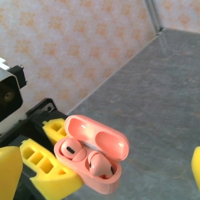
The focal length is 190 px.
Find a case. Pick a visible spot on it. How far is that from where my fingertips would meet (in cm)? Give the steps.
Where the fingertips would meet: at (107, 155), depth ≈ 9.3 cm
Case: at (98, 184), depth ≈ 14.5 cm
Ahead = object depth − fingertip depth = 14.5 − 9.3 = 5.2 cm
Right of the fingertips ≈ -0.6 cm
Down from the fingertips ≈ 4.2 cm
Distance = √(ahead² + right² + down²) = √(5.2² + (-0.6)² + 4.2²) = 6.7 cm
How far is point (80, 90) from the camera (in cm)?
83.0
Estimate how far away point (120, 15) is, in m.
0.804
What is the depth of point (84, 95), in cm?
84.9
